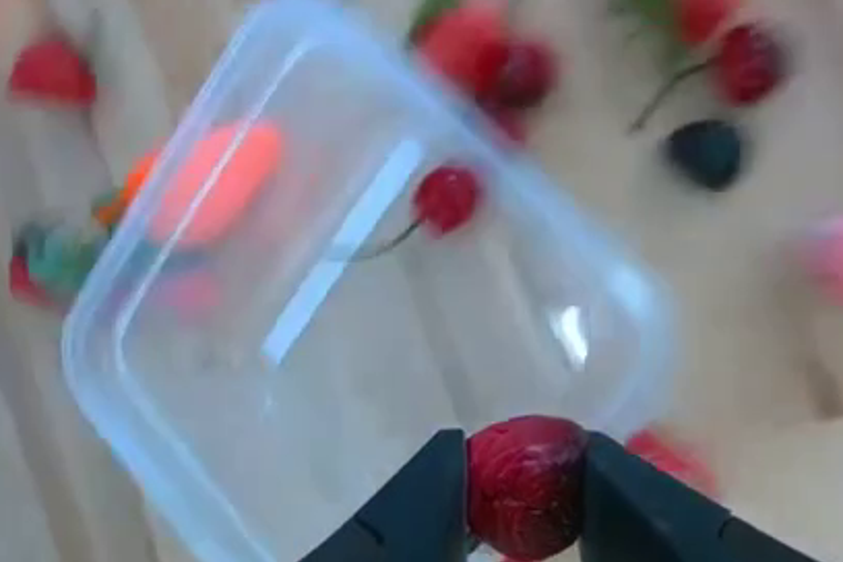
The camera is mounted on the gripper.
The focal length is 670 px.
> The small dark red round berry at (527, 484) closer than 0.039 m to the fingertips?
yes
